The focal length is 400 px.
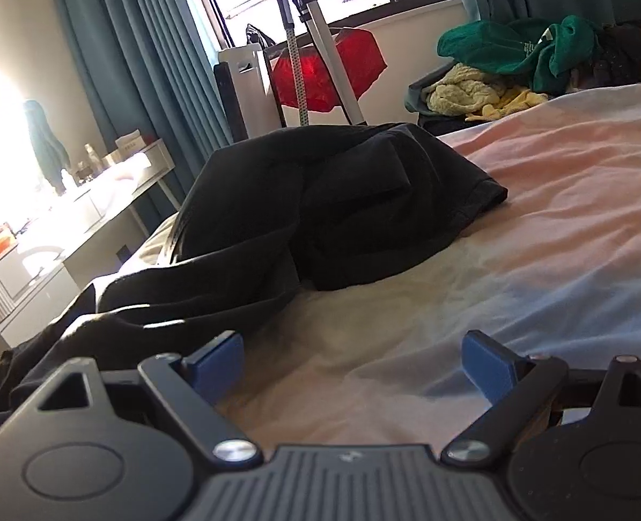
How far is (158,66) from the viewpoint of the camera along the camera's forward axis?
1617 mm

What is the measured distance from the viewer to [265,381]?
0.981 ft

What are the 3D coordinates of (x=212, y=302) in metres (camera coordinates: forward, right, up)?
(0.303, -0.084, -0.033)

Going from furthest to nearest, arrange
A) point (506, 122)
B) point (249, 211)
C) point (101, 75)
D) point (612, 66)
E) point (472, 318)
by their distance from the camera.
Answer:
point (101, 75)
point (612, 66)
point (506, 122)
point (249, 211)
point (472, 318)

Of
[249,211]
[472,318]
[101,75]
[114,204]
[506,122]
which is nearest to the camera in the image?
[472,318]

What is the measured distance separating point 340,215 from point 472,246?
0.422 feet

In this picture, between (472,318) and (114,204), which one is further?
(114,204)

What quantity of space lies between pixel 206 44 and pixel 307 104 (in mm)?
652

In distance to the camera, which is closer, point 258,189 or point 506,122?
point 258,189

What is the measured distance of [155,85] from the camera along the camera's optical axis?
164.7 cm

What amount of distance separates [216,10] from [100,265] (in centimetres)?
134.9

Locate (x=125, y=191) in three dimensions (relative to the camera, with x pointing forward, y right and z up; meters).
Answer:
(1.485, -0.801, 0.270)

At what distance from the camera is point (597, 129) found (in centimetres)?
38.4

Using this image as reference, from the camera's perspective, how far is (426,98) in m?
1.30

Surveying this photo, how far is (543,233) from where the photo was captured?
0.31m

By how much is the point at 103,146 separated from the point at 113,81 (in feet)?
1.13

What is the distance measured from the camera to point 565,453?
5.0cm

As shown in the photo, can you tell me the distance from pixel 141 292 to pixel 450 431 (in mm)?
250

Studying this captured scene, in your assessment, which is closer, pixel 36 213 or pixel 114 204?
pixel 36 213

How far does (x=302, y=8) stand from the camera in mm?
974

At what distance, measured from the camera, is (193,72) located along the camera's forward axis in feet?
5.19

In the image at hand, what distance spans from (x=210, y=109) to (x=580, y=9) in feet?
5.33

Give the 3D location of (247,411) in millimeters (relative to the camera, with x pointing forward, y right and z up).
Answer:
(276, -55, -110)
